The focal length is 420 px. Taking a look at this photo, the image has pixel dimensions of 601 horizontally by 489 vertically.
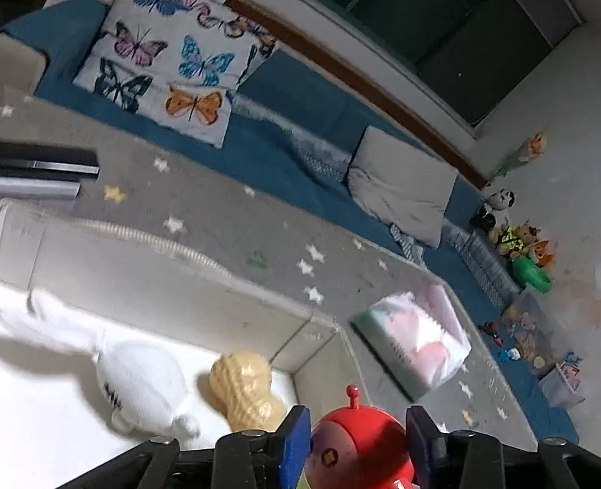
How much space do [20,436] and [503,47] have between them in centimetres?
333.2

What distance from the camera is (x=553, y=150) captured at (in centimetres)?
234.7

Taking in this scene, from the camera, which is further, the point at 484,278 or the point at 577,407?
the point at 484,278

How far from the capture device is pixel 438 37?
2.546 meters

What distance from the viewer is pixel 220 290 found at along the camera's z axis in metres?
0.297

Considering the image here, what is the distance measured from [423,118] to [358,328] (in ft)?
8.287

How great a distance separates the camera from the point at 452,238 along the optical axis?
2376 millimetres

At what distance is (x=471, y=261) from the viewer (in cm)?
230.0

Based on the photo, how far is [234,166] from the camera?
1.450 metres

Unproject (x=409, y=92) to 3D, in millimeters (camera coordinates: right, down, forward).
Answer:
(679, -1026, 2572)

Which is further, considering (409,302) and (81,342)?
(409,302)

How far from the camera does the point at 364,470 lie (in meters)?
0.134

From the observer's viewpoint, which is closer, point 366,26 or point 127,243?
point 127,243

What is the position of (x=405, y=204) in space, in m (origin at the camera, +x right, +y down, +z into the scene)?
(0.521, -0.210, 2.055)

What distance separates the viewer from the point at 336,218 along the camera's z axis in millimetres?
1647

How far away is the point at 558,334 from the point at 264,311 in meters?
1.908

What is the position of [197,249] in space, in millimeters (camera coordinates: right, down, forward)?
(-106, 3, 422)

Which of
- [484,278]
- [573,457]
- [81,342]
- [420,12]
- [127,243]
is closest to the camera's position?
[573,457]

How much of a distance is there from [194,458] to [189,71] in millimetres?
1528

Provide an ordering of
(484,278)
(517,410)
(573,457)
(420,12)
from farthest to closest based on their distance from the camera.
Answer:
(420,12), (484,278), (517,410), (573,457)

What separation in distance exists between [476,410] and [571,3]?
3315 mm

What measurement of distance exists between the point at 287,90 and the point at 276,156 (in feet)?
1.108

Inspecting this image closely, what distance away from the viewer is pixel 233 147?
1.566 m
